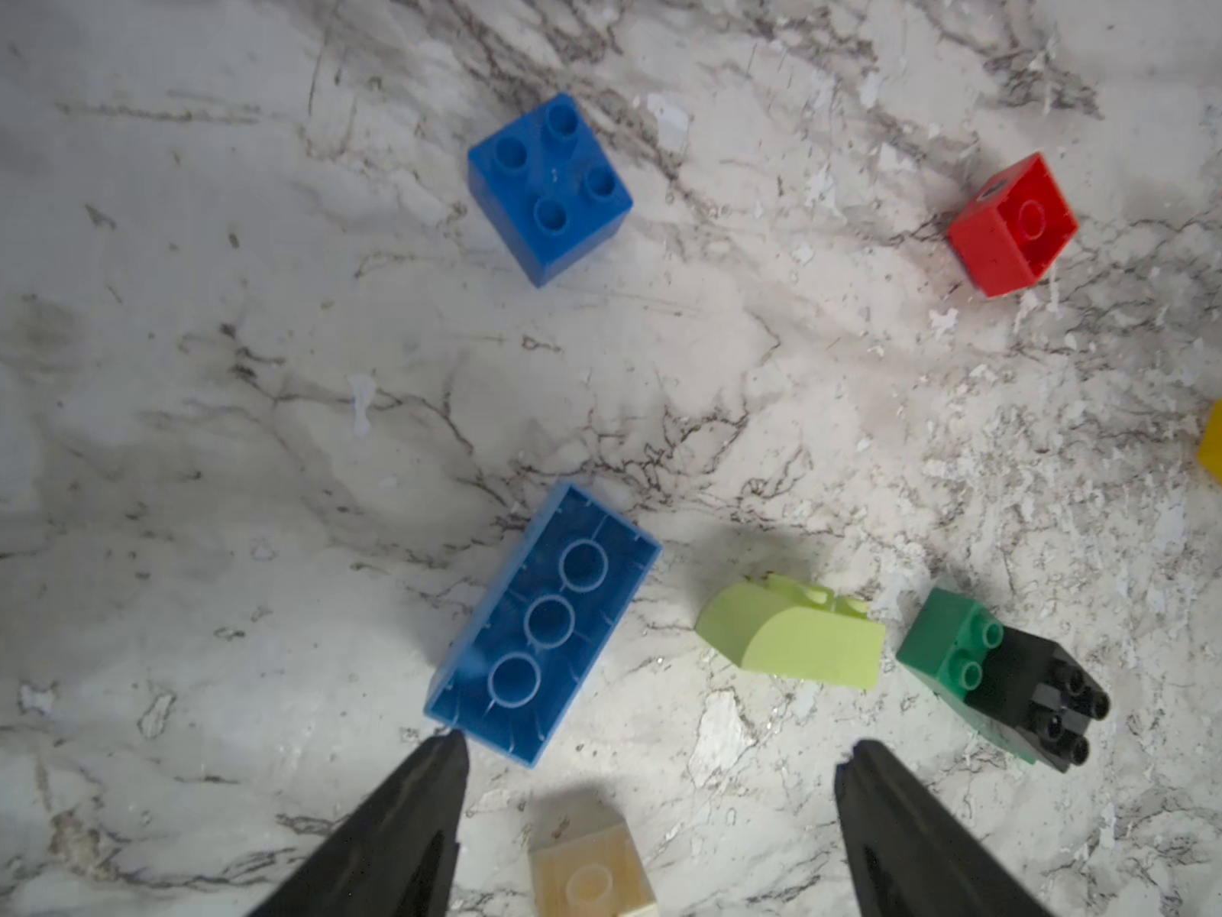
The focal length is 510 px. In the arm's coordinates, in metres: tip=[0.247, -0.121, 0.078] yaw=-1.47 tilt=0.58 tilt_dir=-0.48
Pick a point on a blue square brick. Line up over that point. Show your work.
Blue square brick: pixel (546, 186)
Where the gripper would land: (592, 673)
Error right in the picture: about -0.012 m
Error up in the picture: about 0.119 m
Picture right, in the arm's axes = (cos(yaw), sin(yaw)) = (cos(-1.47), sin(-1.47)) = (0.101, -0.995)
Picture up, in the arm's axes = (-sin(yaw), cos(yaw)) = (0.995, 0.101)
Move = error right * picture right + error up * picture up = -0.012 * (0.101, -0.995) + 0.119 * (0.995, 0.101) = (0.117, 0.024) m
Target = tip + move = (0.247, -0.121) + (0.117, 0.024) = (0.364, -0.097) m
Length of the move = sqrt(0.117^2 + 0.024^2) = 0.119 m
Lined up before moving (within 0.02 m)? 0.119 >= 0.02, so no
